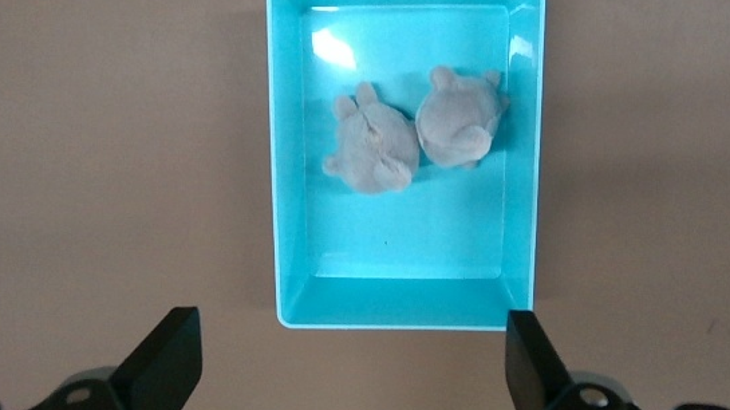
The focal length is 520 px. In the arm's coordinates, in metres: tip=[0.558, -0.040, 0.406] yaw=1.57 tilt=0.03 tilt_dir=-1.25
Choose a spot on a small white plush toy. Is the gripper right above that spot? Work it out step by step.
Small white plush toy: at (377, 157)
Going straight down, the gripper lands at: (385, 176)
Offset right in the image ≈ -0.008 m
Offset up in the image ≈ 0.017 m
Image right, in the arm's axes = (cos(yaw), sin(yaw)) = (cos(1.57), sin(1.57)) = (0.001, 1.000)
Image up, in the arm's axes = (-sin(yaw), cos(yaw)) = (-1.000, 0.001)
Move = offset right · image right + offset up · image up = -0.008 · (0.001, 1.000) + 0.017 · (-1.000, 0.001) = (-0.017, -0.008) m
Target = tip + move = (0.558, -0.040) + (-0.017, -0.008) = (0.541, -0.048) m
Length of the move = √((-0.017)² + (-0.008)²) = 0.019 m
Lined up (within 0.02 m)? 0.019 < 0.02, so yes
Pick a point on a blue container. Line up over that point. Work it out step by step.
Blue container: at (433, 255)
Going straight down, the gripper lands at: (385, 176)
Offset right in the image ≈ 0.049 m
Offset up in the image ≈ -0.106 m
Image right, in the arm's axes = (cos(yaw), sin(yaw)) = (cos(1.57), sin(1.57)) = (0.001, 1.000)
Image up, in the arm's axes = (-sin(yaw), cos(yaw)) = (-1.000, 0.001)
Move = offset right · image right + offset up · image up = 0.049 · (0.001, 1.000) + (-0.106) · (-1.000, 0.001) = (0.106, 0.049) m
Target = tip + move = (0.558, -0.040) + (0.106, 0.049) = (0.664, 0.009) m
Length of the move = √(0.106² + 0.049²) = 0.117 m
Lined up before moving (within 0.02 m)? 0.117 ≥ 0.02, so no
